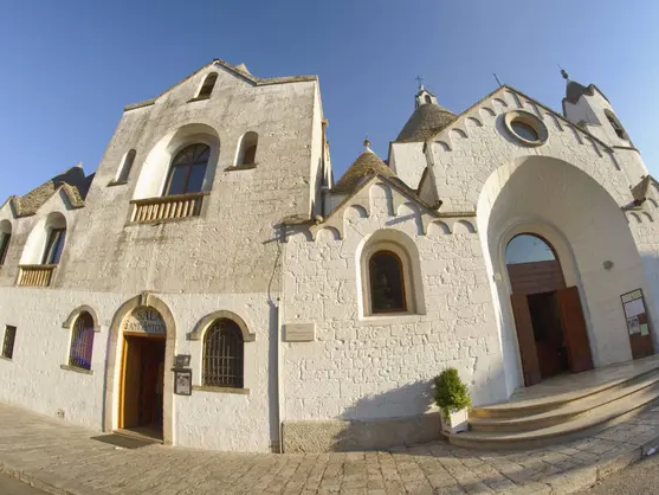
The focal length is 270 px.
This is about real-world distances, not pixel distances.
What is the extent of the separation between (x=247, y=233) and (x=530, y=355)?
8.57 meters

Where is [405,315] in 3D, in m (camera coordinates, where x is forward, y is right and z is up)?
(5.94, 1.68, -1.52)

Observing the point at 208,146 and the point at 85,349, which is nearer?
the point at 85,349

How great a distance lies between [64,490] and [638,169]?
1859cm

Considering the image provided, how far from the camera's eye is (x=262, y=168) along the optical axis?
7551mm

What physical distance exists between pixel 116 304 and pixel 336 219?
242 inches

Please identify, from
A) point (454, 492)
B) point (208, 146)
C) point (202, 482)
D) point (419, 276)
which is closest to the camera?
point (454, 492)

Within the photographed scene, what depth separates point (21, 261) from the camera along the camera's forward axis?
922cm

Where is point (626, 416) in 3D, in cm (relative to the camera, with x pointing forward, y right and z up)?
(448, 499, -284)

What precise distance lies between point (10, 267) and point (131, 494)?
10.4m

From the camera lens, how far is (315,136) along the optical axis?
8.45 metres

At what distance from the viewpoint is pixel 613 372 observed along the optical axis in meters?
6.28

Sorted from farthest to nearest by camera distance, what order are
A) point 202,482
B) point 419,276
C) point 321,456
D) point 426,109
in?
1. point 426,109
2. point 419,276
3. point 321,456
4. point 202,482

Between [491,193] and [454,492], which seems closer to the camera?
[454,492]

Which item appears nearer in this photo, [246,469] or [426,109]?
[246,469]

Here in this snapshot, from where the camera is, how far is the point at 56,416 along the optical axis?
6946 mm

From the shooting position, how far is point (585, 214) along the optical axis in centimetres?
837

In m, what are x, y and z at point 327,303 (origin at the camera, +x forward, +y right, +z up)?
(5.96, -0.06, -1.26)

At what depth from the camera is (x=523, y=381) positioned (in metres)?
7.38

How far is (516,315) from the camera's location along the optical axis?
7.91m

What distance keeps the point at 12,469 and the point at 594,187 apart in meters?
14.7

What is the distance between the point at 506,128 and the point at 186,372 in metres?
10.8

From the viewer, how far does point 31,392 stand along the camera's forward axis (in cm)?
749
